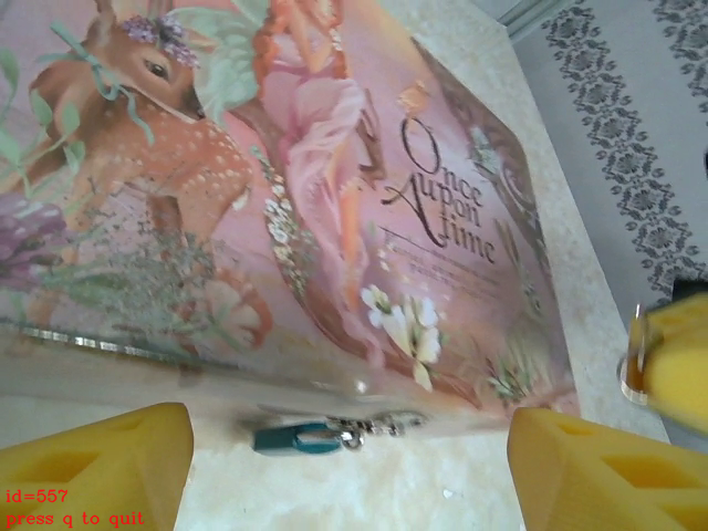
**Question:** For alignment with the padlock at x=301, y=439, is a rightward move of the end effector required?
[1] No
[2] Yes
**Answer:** [1]

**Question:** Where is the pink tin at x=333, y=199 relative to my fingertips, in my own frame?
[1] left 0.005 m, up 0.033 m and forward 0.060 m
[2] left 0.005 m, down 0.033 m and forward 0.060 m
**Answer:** [1]

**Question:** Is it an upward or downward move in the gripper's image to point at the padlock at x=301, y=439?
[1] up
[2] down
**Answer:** [2]

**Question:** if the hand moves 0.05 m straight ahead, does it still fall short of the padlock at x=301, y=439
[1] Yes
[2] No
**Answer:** [2]

